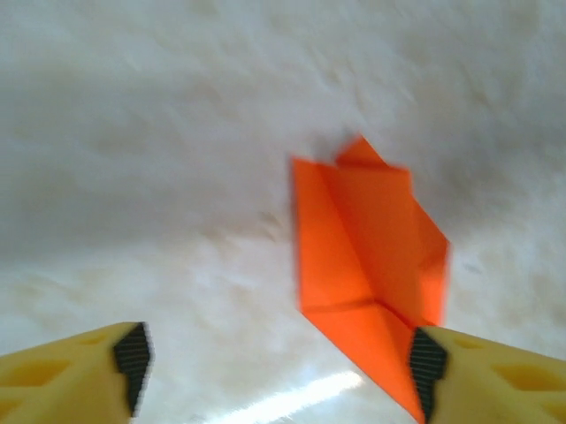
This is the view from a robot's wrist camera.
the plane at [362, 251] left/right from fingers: right 5.5 cm
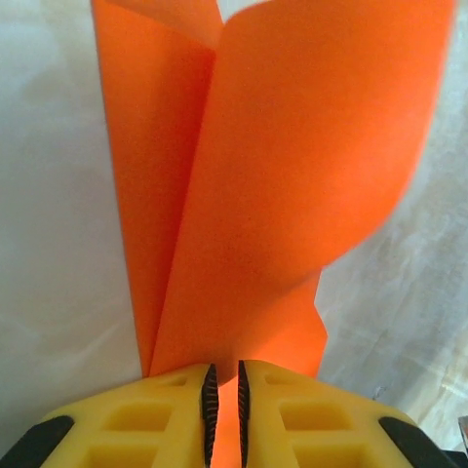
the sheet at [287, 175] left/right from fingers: right 1.5 cm
